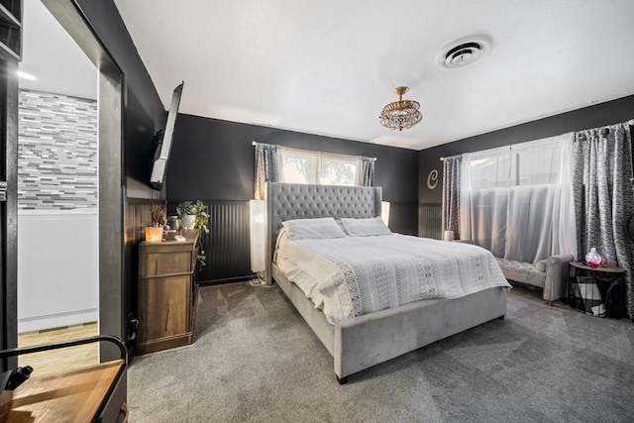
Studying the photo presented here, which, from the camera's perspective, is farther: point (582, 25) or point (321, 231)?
point (321, 231)

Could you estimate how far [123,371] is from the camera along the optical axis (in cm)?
78

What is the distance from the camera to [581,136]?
3.13 m

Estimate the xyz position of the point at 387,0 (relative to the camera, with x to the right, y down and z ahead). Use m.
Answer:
(0.46, -1.38, 1.55)

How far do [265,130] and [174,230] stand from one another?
7.23 feet

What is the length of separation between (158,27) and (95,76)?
1.05 metres

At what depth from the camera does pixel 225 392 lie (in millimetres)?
1558

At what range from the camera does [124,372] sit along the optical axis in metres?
0.80

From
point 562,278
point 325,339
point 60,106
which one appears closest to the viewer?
point 325,339

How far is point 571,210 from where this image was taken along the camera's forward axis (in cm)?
317

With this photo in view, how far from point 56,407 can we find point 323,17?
2316 millimetres

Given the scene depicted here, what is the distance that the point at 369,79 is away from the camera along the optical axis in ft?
8.29

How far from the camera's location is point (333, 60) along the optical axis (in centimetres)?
221

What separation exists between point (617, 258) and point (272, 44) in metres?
4.47

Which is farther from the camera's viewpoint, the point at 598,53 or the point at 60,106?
the point at 60,106

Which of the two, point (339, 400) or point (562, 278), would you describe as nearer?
point (339, 400)

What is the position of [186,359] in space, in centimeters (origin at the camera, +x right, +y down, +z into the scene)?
(-104, 118, 189)

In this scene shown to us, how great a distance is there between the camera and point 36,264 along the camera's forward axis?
2209 millimetres

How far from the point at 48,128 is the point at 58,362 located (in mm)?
2217

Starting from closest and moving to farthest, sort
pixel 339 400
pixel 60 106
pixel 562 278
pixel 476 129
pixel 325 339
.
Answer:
pixel 339 400, pixel 325 339, pixel 60 106, pixel 562 278, pixel 476 129

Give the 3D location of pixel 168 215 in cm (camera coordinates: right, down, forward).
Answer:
(-216, 6, 344)

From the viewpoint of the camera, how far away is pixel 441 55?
2.12 metres

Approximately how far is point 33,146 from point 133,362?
93.1 inches
